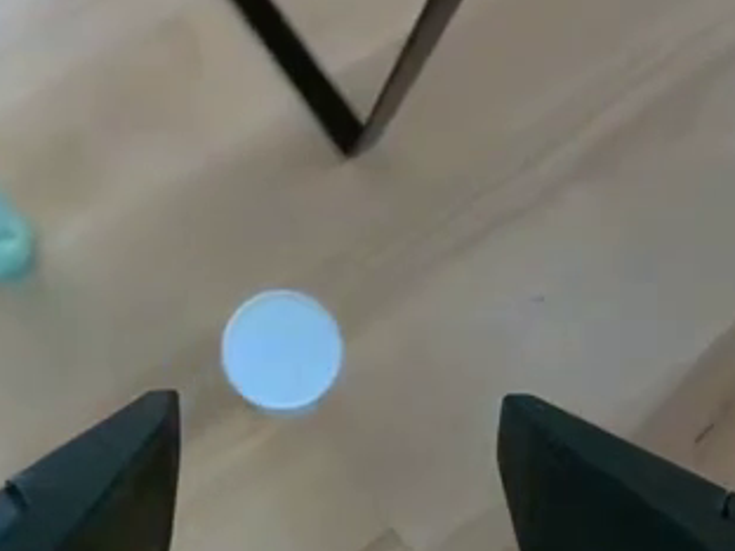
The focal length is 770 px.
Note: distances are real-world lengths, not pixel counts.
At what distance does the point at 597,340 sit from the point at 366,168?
89 mm

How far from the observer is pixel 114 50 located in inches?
9.13

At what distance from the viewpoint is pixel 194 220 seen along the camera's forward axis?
8.96 inches

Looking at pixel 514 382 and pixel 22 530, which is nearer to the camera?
pixel 22 530

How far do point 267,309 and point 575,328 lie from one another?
0.368ft

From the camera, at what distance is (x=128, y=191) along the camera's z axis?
0.225 m

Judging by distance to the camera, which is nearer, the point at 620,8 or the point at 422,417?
the point at 422,417

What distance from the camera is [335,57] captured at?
24.4cm

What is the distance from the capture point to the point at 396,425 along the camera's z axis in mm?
228

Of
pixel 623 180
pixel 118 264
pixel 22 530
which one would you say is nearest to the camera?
pixel 22 530

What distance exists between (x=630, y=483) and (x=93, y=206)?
18.5 cm

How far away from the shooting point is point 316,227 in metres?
0.234

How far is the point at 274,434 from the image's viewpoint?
0.222 m

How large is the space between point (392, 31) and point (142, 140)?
8.7 centimetres

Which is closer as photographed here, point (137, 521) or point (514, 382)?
point (137, 521)

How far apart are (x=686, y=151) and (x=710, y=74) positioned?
29 mm

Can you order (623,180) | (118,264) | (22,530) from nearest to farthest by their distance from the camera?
(22,530)
(118,264)
(623,180)

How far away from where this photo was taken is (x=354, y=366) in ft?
0.752

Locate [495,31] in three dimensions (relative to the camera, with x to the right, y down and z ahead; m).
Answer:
(0.041, -0.079, 0.256)

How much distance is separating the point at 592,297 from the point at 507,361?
34 millimetres

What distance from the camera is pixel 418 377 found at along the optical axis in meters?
0.232

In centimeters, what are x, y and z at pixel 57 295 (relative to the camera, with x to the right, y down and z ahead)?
(-9.1, 0.6, 21.7)

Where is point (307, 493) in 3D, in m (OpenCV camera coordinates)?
(-0.018, 0.064, 0.221)
